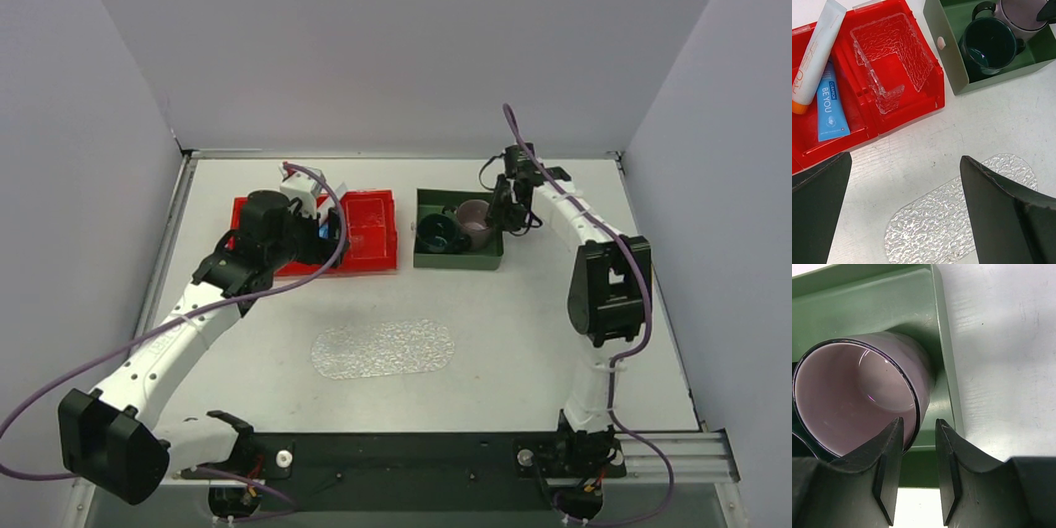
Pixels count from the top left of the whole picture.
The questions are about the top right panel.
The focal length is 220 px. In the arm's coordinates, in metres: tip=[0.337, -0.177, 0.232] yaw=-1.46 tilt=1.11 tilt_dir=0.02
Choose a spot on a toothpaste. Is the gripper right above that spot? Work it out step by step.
Toothpaste: pixel (814, 55)
Where the gripper would land: (888, 172)
Gap right in the image ≈ -0.109 m
Gap up in the image ≈ 0.152 m
Image right, in the arm's axes = (cos(yaw), sin(yaw)) = (cos(-1.46), sin(-1.46)) = (0.111, -0.994)
Image up, in the arm's axes = (-sin(yaw), cos(yaw)) = (0.994, 0.111)
Move = gap right * image right + gap up * image up = -0.109 * (0.111, -0.994) + 0.152 * (0.994, 0.111) = (0.139, 0.125) m
New position = tip + move = (0.337, -0.177) + (0.139, 0.125) = (0.476, -0.052) m
Distance to move = sqrt(0.139^2 + 0.125^2) = 0.187 m
Lined up (within 0.02 m)? 0.187 >= 0.02, so no
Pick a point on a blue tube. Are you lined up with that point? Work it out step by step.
Blue tube: pixel (831, 107)
Where the gripper would land: (888, 172)
Gap right in the image ≈ -0.088 m
Gap up in the image ≈ 0.090 m
Image right, in the arm's axes = (cos(yaw), sin(yaw)) = (cos(-1.46), sin(-1.46)) = (0.111, -0.994)
Image up, in the arm's axes = (-sin(yaw), cos(yaw)) = (0.994, 0.111)
Move = gap right * image right + gap up * image up = -0.088 * (0.111, -0.994) + 0.090 * (0.994, 0.111) = (0.080, 0.097) m
New position = tip + move = (0.337, -0.177) + (0.080, 0.097) = (0.417, -0.080) m
Distance to move = sqrt(0.080^2 + 0.097^2) = 0.126 m
Lined up (within 0.02 m)? 0.126 >= 0.02, so no
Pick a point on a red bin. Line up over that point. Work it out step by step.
Red bin: pixel (918, 104)
Where the gripper would land: (888, 172)
Gap right in the image ≈ 0.042 m
Gap up in the image ≈ 0.103 m
Image right, in the arm's axes = (cos(yaw), sin(yaw)) = (cos(-1.46), sin(-1.46)) = (0.111, -0.994)
Image up, in the arm's axes = (-sin(yaw), cos(yaw)) = (0.994, 0.111)
Move = gap right * image right + gap up * image up = 0.042 * (0.111, -0.994) + 0.103 * (0.994, 0.111) = (0.107, -0.030) m
New position = tip + move = (0.337, -0.177) + (0.107, -0.030) = (0.444, -0.207) m
Distance to move = sqrt(0.107^2 + (-0.030)^2) = 0.111 m
Lined up before moving (within 0.02 m)? 0.111 >= 0.02, so no
